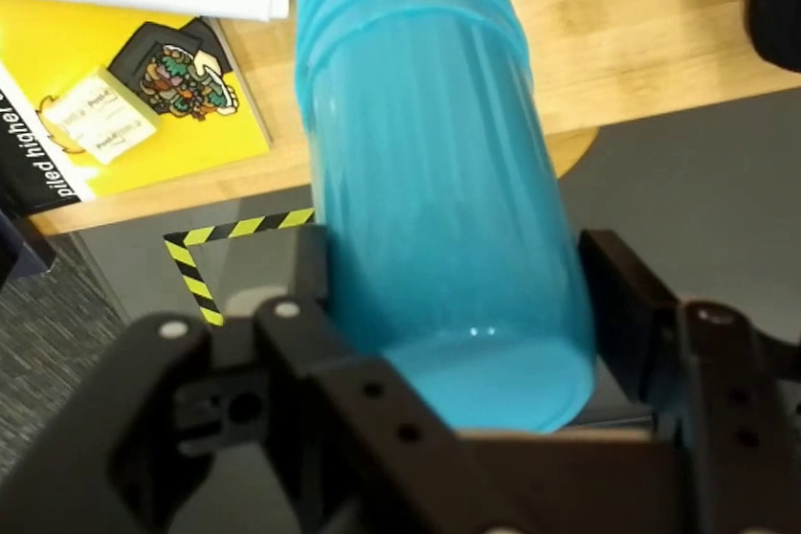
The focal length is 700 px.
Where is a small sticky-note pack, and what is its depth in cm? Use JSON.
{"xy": [106, 119], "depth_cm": 43.8}
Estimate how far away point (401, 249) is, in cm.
14.5
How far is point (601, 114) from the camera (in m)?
0.462
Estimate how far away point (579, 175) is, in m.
1.621
